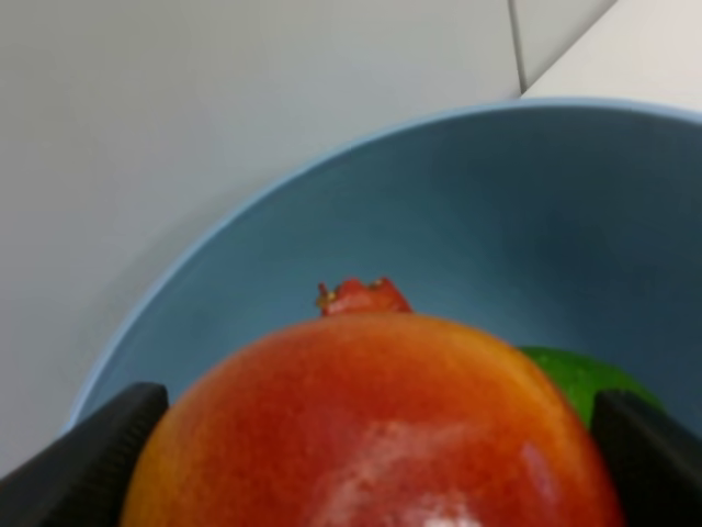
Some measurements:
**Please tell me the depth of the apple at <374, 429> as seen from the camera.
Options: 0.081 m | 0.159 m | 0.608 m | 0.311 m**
0.081 m

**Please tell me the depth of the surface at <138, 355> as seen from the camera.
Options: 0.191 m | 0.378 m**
0.191 m

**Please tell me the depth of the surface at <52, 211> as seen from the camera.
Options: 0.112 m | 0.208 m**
0.208 m

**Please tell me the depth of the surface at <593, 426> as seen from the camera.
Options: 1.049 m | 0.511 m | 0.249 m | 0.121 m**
0.121 m

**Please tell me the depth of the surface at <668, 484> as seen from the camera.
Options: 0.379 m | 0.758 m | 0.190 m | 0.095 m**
0.095 m

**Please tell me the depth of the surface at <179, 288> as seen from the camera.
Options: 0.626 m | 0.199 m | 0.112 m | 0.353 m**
0.199 m

